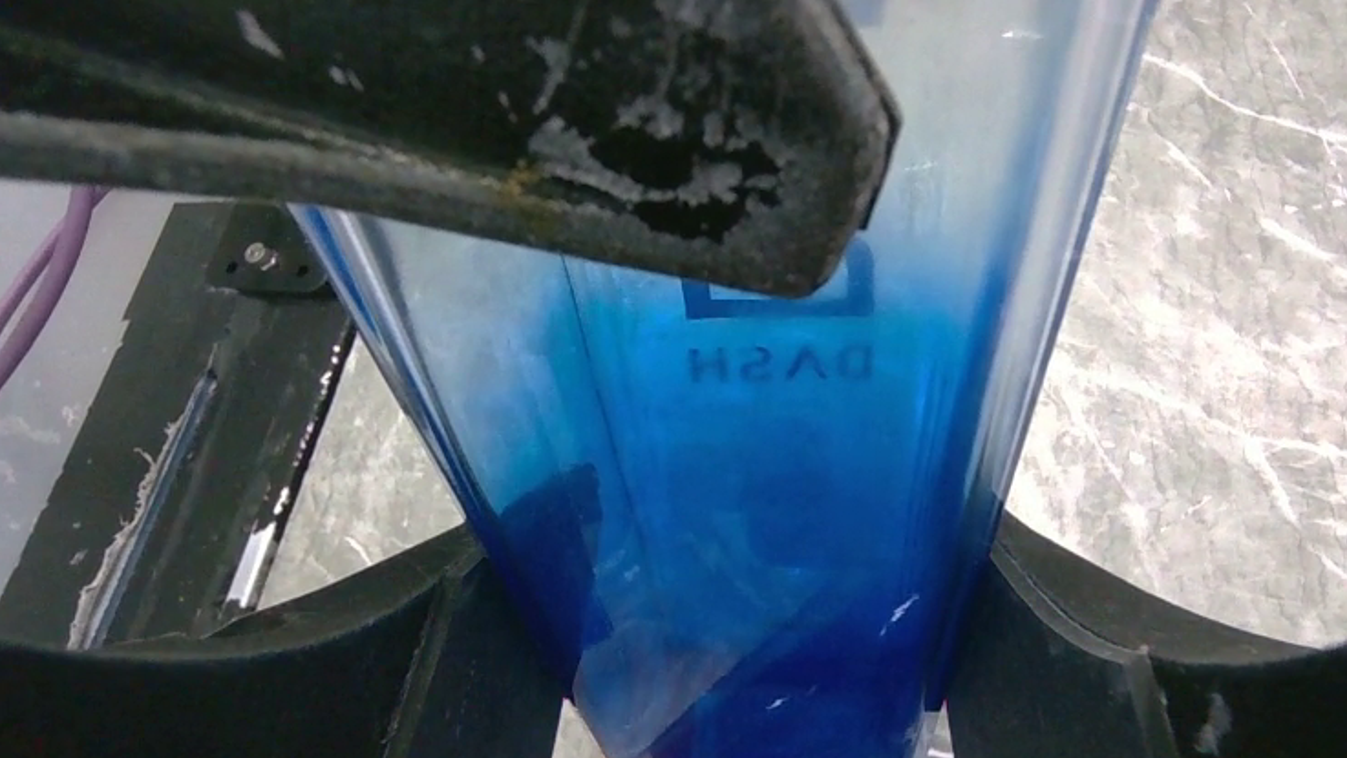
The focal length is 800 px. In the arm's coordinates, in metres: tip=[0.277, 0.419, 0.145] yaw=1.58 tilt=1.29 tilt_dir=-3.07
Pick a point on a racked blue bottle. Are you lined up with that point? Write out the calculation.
Racked blue bottle: at (726, 455)
Where the gripper would land, going straight down: (846, 591)
Offset right in the picture ~ 0.015 m, ignoring height (the point only appears left of the landing spot because of the viewpoint)
Offset up in the picture ~ -0.019 m, ignoring height (the point only appears above the landing spot because of the viewpoint)
Picture right, in the arm's axes = (cos(yaw), sin(yaw)) = (cos(1.58), sin(1.58)) = (-0.009, 1.000)
Picture up, in the arm's axes = (-sin(yaw), cos(yaw)) = (-1.000, -0.009)
Move = offset right * picture right + offset up * picture up = 0.015 * (-0.009, 1.000) + (-0.019) * (-1.000, -0.009) = (0.019, 0.015) m
New position = tip + move = (0.277, 0.419) + (0.019, 0.015) = (0.296, 0.434) m
Length of the move = sqrt(0.019**2 + 0.015**2) = 0.024 m
Lined up (within 0.02 m)? 0.024 >= 0.02, so no
